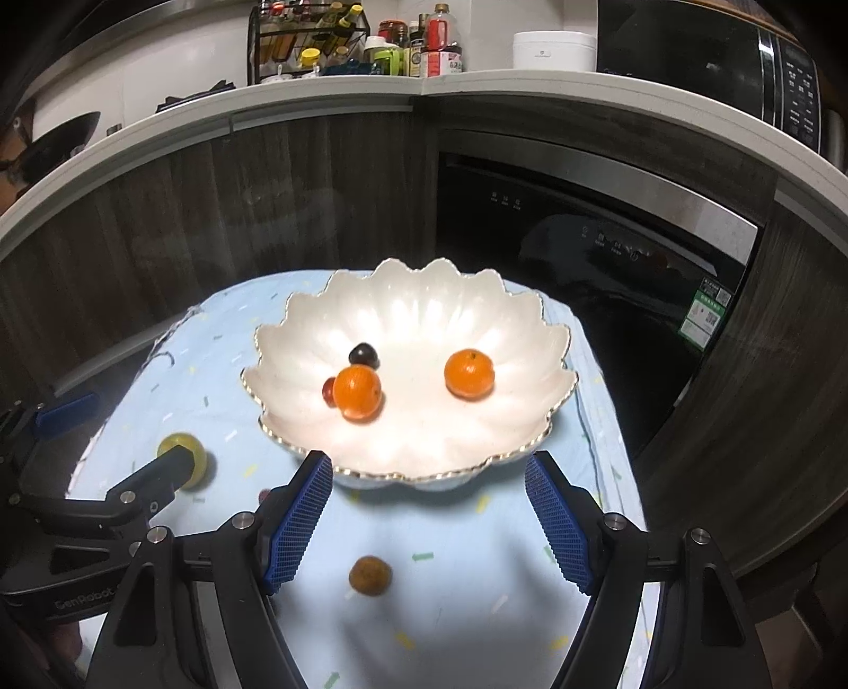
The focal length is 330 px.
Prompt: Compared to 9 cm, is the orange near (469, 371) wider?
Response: No.

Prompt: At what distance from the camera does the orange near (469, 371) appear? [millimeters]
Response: 280 mm.

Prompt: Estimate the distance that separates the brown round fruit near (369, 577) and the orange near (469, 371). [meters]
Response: 0.183 m.

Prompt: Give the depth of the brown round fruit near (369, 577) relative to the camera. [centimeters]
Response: 16.6 cm.

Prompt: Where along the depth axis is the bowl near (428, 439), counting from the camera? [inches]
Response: 10.4 in.

